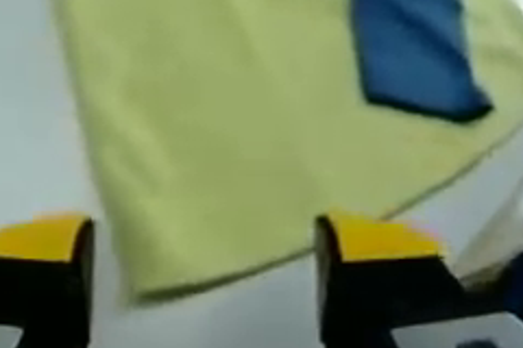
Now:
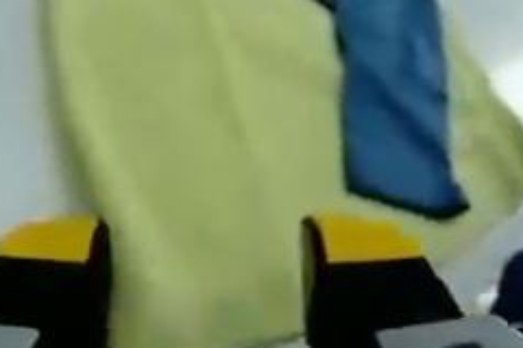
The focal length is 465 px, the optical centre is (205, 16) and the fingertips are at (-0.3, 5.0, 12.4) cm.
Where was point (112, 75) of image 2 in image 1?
[119, 24]
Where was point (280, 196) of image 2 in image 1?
[296, 114]
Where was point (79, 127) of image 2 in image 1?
[94, 74]
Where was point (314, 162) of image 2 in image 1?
[330, 79]
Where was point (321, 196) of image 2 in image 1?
[339, 113]
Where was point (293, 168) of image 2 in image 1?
[308, 88]
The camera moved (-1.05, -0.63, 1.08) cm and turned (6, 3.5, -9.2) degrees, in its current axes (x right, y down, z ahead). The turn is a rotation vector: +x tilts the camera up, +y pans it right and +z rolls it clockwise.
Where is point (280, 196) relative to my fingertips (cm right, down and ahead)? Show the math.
In image 1: (296, 114)
Lens distortion: large, but it mostly cancels out here
Without the rotation = (296, 114) rotated by (-6, -3.5, 9.2) degrees = (248, 176)
Shift in x = 248 − 280 = -32 px
Pixels from centre = 248 − 205 = 43 px
Depth = (focal length × move right − pixels from centre × move ahead) ÷ shift = (465 × (-1.05) − 43 × 1.08) ÷ (-32) = (-488.25 − 46.44) ÷ (-32) = -534.69 ÷ (-32) = 16.7 cm
Right of the camera ≈ 2.8 cm
Down from the camera ≈ 6.9 cm
From the fingertips = (right, down, depth) − fingertips = (2.8, 6.9, 16.7) − (-0.3, 5.0, 12.4) = (3.1, 1.9, 4.3) cm
Between the fingers? no
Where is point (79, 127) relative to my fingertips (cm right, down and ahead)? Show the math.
In image 1: (94, 74)
Lens distortion: too large to triangulate
Depth by eye ≈ 14.4 cm
Right of the camera ≈ -4.1 cm
Down from the camera ≈ 3.6 cm
From the fingertips = (right, down, depth) − fingertips = (-4.1, 3.6, 14.4) − (-0.3, 5.0, 12.4) = (-3.8, -1.4, 2.0) cm
Between the fingers? no
